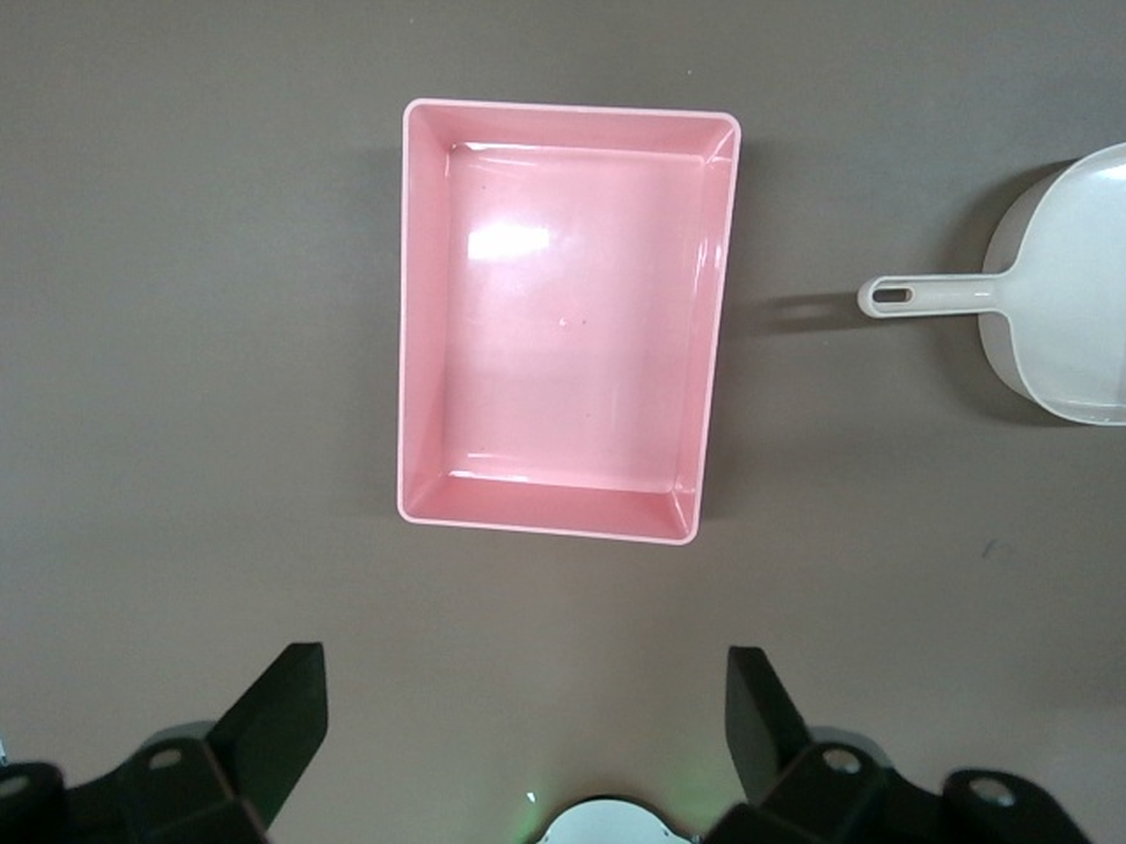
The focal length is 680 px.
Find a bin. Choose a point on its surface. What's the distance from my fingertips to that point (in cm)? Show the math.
Where the fingertips would meet: at (525, 687), depth ≈ 16.4 cm
Bin: at (563, 317), depth ≈ 60.8 cm
Forward = object depth − fingertip depth = 60.8 − 16.4 = 44.4 cm
Right of the fingertips ≈ 0.6 cm
Down from the fingertips ≈ -16.2 cm
Straight-line distance = √(forward² + right² + down²) = √(44.4² + 0.6² + (-16.2)²) = 47.3 cm
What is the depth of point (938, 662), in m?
0.66
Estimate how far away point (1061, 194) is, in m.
0.56
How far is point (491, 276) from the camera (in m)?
0.60
